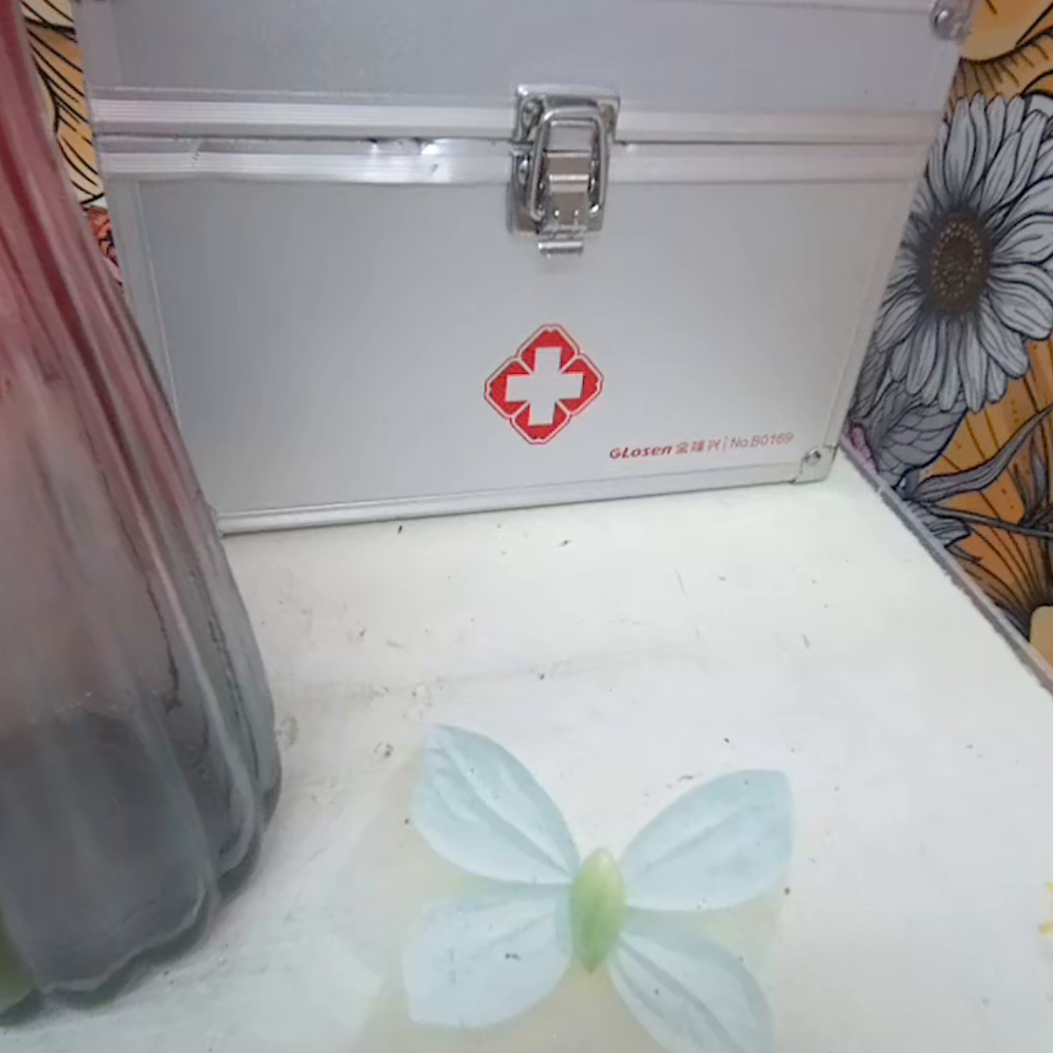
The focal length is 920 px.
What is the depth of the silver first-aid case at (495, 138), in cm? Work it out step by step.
Real size ~ 25.2 cm
Edge pixels: (104, 174), (943, 98)
Size in pixels = sqrt((943 - 104)**2 + (174 - 98)**2) = 842 px
Distance = focal length * real size / size in pixels = 920 * 25.2 / 842 = 27.5 cm
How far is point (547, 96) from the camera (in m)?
0.258
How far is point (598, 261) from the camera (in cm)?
29.4
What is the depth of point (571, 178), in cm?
27.1
